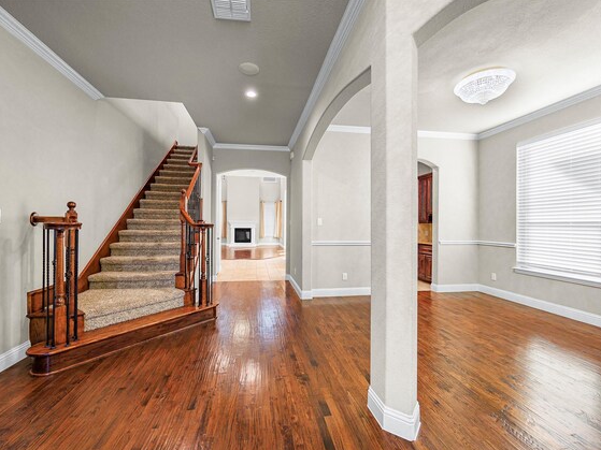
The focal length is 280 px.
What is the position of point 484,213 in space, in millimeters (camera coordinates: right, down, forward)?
(3183, -205, 4976)

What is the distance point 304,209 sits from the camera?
432 centimetres

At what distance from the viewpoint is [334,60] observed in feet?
8.45

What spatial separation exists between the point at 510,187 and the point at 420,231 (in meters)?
1.85

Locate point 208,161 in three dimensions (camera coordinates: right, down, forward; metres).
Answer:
(-1.68, -1.15, 4.98)

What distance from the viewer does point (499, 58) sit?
9.09 ft

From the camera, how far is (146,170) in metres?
4.96

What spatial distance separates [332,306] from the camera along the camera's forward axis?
4.04 meters

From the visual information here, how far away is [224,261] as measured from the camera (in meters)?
8.54

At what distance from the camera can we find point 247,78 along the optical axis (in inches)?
120

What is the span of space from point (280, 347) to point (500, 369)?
1863 millimetres

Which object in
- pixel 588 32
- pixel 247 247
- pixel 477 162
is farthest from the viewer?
pixel 247 247

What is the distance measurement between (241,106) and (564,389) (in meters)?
4.24

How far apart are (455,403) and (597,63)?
352 centimetres

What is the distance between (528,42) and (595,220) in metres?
2.35

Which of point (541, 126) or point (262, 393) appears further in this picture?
point (541, 126)

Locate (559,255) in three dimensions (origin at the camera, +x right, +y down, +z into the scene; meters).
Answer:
(3.47, 0.40, 3.88)

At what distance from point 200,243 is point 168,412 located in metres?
2.09

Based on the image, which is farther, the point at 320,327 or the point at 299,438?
the point at 320,327

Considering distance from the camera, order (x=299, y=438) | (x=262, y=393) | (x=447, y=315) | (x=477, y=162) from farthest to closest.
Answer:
(x=477, y=162)
(x=447, y=315)
(x=262, y=393)
(x=299, y=438)

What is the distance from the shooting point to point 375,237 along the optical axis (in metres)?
1.75

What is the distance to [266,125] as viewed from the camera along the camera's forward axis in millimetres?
4390

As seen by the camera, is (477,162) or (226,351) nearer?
(226,351)
